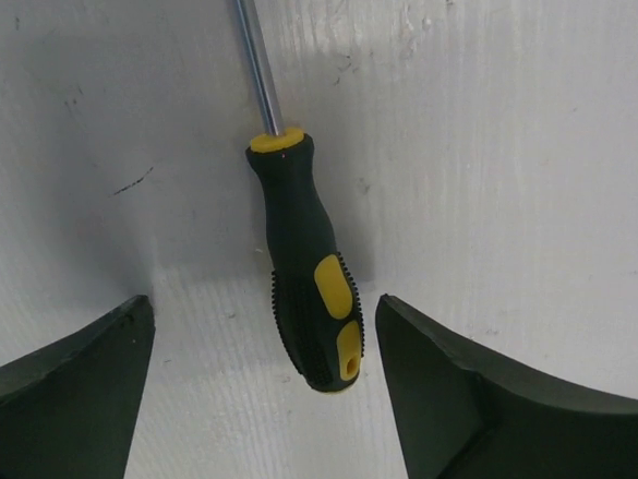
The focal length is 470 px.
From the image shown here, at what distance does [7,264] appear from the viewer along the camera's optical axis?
0.132 m

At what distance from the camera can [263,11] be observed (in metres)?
0.117

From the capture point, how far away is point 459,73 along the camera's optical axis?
135 millimetres

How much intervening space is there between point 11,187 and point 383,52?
0.108 meters

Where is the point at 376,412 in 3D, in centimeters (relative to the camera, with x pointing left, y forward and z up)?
(-2.3, 19.4, -7.1)

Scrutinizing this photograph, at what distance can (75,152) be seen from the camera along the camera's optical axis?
12.2cm

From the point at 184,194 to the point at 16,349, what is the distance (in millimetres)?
80

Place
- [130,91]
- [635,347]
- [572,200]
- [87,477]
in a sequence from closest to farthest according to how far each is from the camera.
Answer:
[87,477]
[130,91]
[572,200]
[635,347]

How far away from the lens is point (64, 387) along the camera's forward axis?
3.15 inches

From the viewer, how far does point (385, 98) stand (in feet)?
0.438

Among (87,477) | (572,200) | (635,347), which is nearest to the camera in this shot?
(87,477)

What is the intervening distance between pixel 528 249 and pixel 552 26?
0.231 ft

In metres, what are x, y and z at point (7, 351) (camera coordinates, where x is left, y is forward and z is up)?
(0.104, 0.146, -0.038)

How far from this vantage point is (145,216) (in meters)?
0.135

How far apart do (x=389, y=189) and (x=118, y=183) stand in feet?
0.264

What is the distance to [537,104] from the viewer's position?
0.470 ft

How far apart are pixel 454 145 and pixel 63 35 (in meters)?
0.110

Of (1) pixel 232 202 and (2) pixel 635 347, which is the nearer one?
(1) pixel 232 202

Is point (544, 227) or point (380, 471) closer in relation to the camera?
point (544, 227)

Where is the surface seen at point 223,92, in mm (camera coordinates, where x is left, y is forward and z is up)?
(26, 124, 39)

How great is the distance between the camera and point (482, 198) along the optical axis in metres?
0.155

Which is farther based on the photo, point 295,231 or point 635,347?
point 635,347

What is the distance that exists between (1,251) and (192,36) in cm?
8.4
